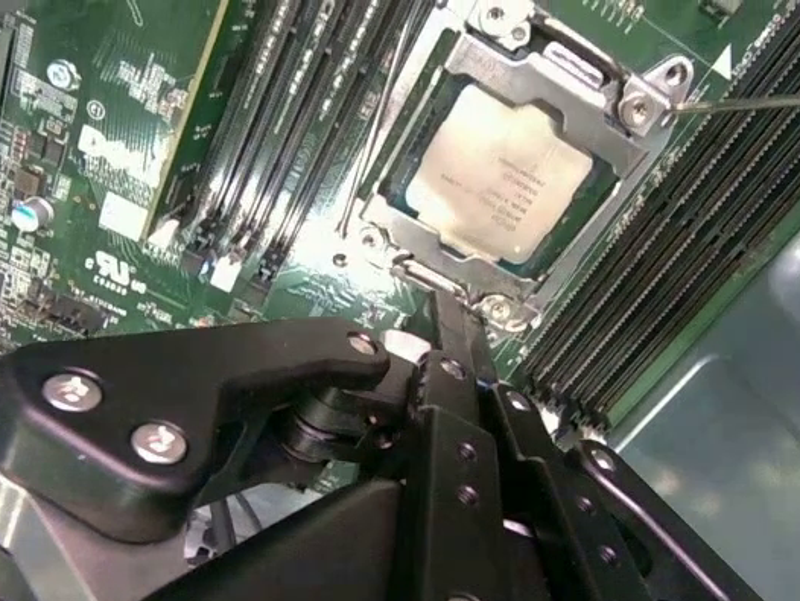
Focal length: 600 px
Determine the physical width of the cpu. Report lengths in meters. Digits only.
0.044
